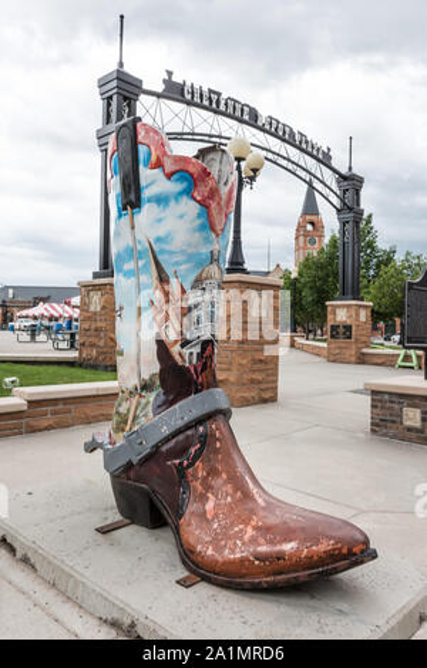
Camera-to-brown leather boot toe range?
3.06 meters
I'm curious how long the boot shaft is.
1.51 meters
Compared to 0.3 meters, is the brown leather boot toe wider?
yes
